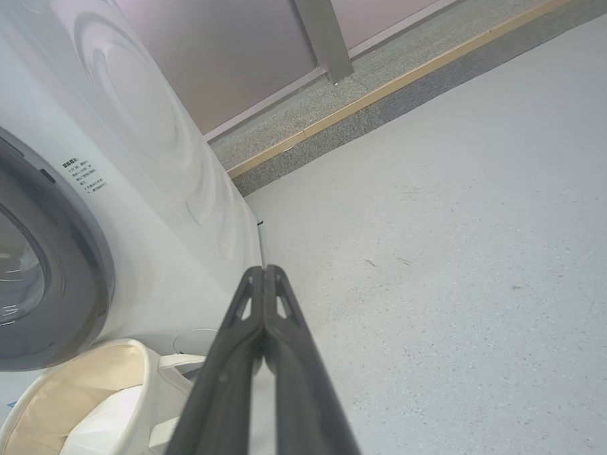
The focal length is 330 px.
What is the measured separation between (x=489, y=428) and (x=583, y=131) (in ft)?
2.09

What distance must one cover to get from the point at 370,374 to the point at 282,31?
3.699 feet

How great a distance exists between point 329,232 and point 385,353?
34.1cm

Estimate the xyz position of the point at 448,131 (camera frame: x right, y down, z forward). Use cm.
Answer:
(38.0, -25.6, 92.3)

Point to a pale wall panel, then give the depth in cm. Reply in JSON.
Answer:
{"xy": [254, 39], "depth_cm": 114.5}

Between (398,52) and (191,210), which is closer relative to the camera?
(191,210)

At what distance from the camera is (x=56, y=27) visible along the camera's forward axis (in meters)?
0.37

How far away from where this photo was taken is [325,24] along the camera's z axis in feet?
3.56

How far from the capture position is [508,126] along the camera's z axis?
0.83 metres

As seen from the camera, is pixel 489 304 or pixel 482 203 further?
pixel 482 203

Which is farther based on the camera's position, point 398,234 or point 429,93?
point 429,93

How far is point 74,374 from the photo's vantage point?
21.64 inches

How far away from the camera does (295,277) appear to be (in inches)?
29.44

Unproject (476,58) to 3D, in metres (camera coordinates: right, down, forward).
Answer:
(0.509, -0.504, 1.029)

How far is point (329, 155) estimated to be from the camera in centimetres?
109.9

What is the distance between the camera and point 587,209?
58.8 cm

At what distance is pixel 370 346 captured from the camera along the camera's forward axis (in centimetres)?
56.2

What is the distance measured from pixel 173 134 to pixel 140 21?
727 millimetres
